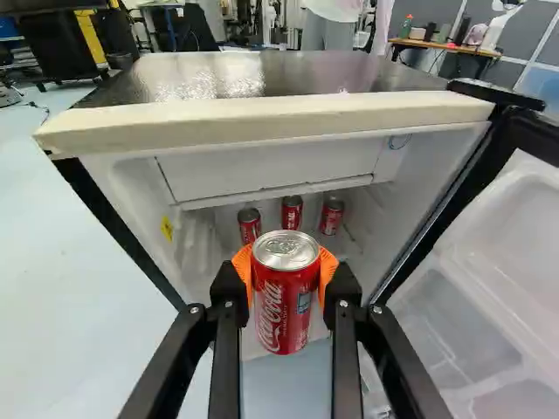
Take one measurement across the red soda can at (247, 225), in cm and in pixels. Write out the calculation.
Real span ≈ 5.3 cm
Edge pixels: (239, 227), (260, 223)
Span in pixels = √((260 - 239)² + (227 - 223)²) = 21 px
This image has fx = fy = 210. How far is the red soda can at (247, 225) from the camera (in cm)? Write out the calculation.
Depth = focal length · real span / span in pixels = 210 · 5.3 / 21 = 53.0 cm
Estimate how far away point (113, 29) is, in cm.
291.0
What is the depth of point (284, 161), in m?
0.31
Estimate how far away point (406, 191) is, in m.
0.38
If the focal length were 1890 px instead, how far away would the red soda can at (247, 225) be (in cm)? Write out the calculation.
Depth = focal length · real span / span in pixels = 1890 · 5.3 / 21 = 477.0 cm
